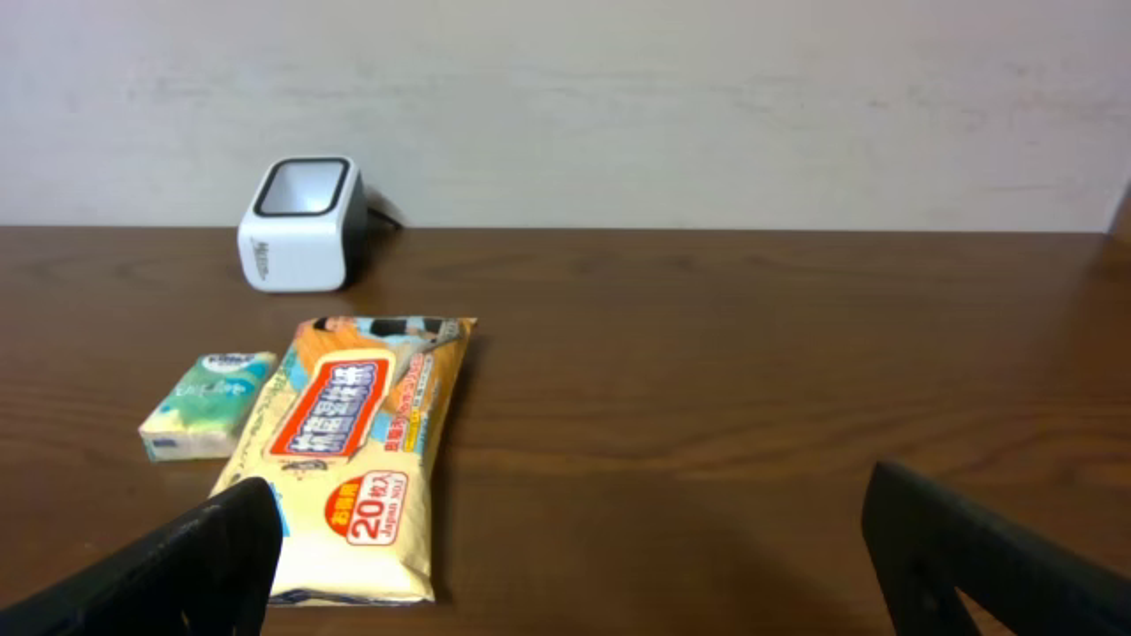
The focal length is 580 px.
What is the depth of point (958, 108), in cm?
53.8
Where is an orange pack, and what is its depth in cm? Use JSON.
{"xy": [361, 449], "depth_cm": 28.1}
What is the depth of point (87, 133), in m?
0.582
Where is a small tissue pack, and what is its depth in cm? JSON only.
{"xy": [209, 405], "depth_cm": 32.6}
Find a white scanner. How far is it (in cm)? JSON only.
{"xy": [303, 223], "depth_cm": 47.4}
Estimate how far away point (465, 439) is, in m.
0.342
